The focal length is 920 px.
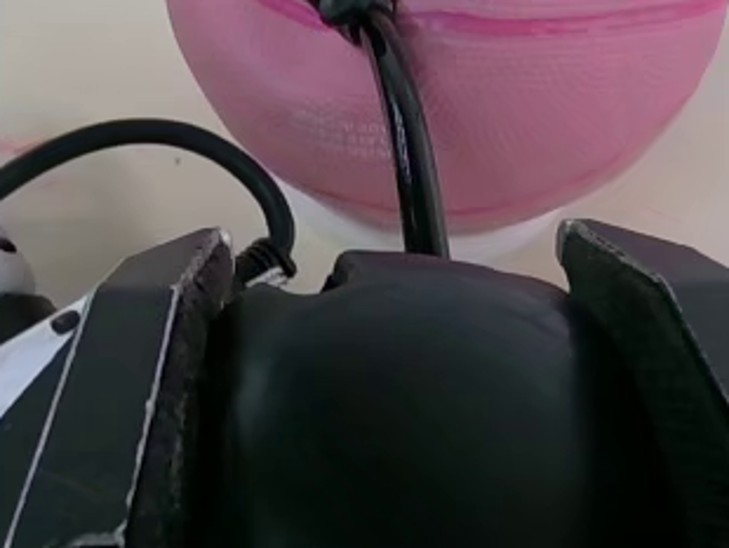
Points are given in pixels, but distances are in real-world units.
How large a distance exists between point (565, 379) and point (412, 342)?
0.013 m

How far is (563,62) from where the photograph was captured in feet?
0.765

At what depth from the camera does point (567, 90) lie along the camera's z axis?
0.783 ft

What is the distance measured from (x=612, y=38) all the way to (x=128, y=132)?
0.124 meters

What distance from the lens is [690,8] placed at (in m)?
0.244

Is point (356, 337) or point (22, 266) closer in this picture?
point (356, 337)

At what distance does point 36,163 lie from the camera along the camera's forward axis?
0.199 meters

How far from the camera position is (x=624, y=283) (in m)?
0.082

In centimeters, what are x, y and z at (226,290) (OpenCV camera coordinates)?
(-1.4, 0.2, 9.2)

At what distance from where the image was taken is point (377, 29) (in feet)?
0.611

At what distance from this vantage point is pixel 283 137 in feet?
0.852

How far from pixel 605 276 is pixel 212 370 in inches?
1.45

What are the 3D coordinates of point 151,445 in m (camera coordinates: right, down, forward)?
(-0.015, 0.012, 0.065)

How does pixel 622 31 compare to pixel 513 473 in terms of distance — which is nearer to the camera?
pixel 513 473

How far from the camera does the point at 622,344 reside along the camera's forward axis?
3.23 inches

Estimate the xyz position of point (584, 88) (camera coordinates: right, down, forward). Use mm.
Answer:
(58, -49, 240)

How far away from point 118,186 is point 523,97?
16.1cm

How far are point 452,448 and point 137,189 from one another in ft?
0.911

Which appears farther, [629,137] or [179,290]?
[629,137]

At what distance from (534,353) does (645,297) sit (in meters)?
0.010

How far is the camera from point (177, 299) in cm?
7.7
